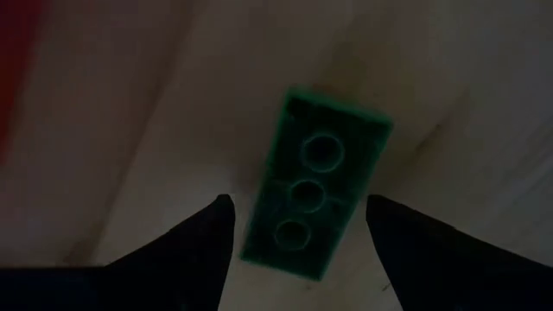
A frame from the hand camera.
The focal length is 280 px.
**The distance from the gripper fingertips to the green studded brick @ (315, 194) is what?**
10 millimeters

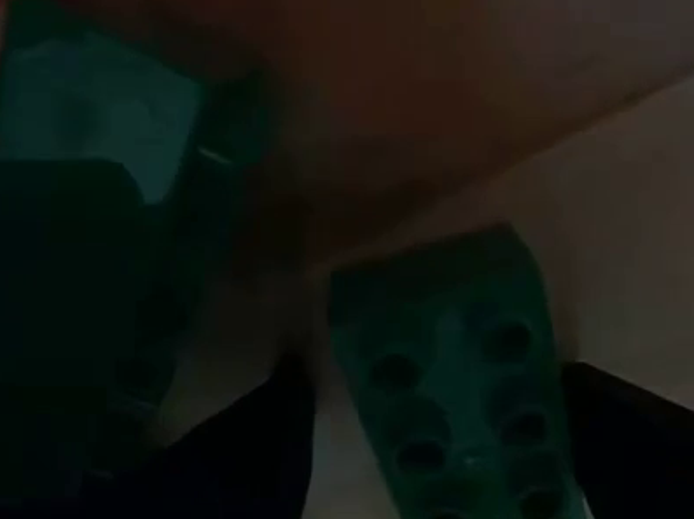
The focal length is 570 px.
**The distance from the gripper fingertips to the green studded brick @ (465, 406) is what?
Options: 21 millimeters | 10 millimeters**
21 millimeters

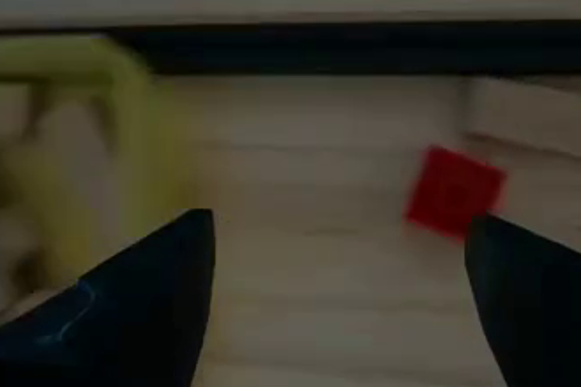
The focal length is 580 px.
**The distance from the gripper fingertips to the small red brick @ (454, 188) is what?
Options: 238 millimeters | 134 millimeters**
134 millimeters

